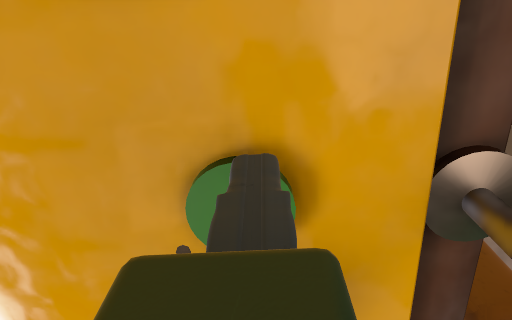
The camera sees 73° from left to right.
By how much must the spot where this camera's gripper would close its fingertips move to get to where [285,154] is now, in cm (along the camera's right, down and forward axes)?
(1.8, -0.8, 4.6)

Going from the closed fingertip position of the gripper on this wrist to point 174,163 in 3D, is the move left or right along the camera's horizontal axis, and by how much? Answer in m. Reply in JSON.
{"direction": "left", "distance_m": 0.051}

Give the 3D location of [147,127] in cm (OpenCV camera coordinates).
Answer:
(-6.5, -2.0, 20.9)

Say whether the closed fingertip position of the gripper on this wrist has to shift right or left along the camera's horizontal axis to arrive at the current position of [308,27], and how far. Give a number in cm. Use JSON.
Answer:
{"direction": "right", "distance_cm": 2.8}

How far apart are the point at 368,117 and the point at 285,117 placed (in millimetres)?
49

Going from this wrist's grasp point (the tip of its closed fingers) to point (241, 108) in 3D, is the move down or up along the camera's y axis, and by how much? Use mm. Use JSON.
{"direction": "up", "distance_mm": 35}

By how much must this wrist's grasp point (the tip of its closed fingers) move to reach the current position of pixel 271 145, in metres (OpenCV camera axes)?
(0.010, -0.014, 0.044)

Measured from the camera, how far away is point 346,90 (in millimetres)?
198

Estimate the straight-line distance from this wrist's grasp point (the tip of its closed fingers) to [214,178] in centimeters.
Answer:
5.0

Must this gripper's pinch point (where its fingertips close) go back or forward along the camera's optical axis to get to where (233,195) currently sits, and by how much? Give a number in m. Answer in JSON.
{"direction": "back", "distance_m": 0.040}

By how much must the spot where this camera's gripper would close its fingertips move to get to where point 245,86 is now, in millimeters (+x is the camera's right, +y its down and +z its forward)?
(-6, -47, 29)

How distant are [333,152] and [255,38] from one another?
0.268 feet

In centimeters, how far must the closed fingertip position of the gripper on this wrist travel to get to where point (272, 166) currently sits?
2.0

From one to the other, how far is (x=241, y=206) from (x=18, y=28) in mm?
164

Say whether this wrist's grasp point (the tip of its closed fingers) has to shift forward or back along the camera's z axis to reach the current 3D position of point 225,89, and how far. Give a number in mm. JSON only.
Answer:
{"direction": "forward", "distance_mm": 30}

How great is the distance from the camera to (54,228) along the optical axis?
24.0 centimetres

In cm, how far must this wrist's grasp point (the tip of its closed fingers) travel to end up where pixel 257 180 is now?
2.9

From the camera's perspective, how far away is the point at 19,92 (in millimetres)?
202

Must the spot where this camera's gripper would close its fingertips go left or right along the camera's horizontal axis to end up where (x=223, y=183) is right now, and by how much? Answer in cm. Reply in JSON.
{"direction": "left", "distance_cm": 2.0}

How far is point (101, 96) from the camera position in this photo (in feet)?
0.662
